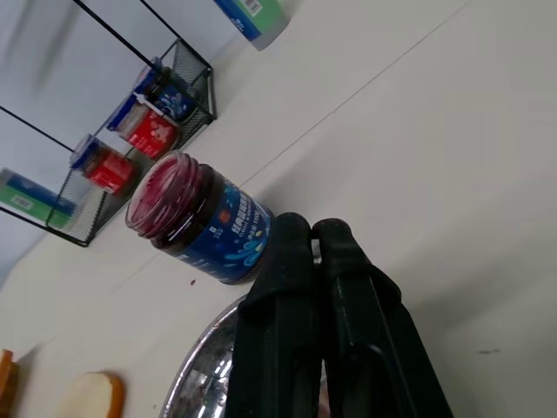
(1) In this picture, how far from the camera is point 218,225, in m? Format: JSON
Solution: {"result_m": 0.194}
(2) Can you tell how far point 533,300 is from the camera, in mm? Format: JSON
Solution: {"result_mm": 119}
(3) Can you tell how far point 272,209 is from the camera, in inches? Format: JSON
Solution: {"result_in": 9.9}
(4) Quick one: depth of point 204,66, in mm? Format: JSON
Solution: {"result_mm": 529}
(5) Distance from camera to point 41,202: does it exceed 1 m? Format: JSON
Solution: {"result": false}
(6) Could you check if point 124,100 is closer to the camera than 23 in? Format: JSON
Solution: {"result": true}
